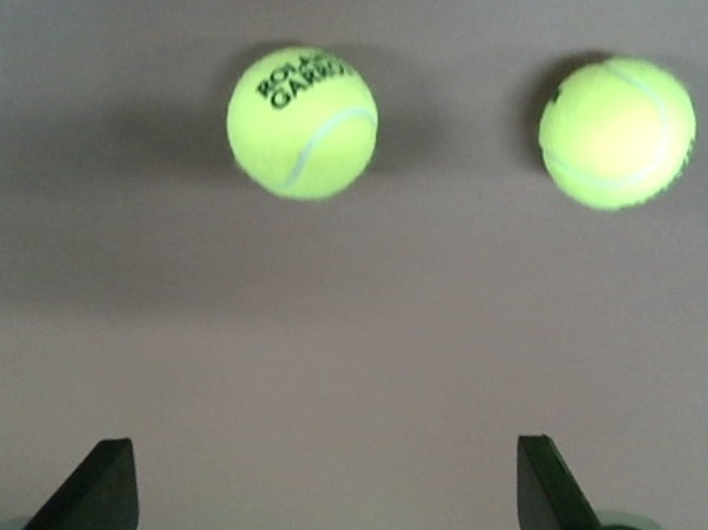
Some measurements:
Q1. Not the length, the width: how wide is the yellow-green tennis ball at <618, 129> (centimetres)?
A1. 6.4

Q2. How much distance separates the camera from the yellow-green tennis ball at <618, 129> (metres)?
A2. 0.271

